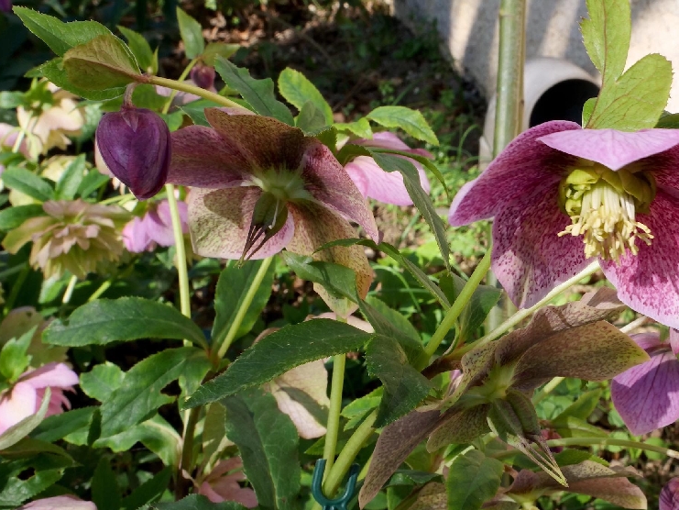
Operator: Tell me the distance from the viewpoint to the flower petal located at (615, 144).
a) 21.3 centimeters
b) 11.3 centimeters
Robot: a) 21.3 centimeters
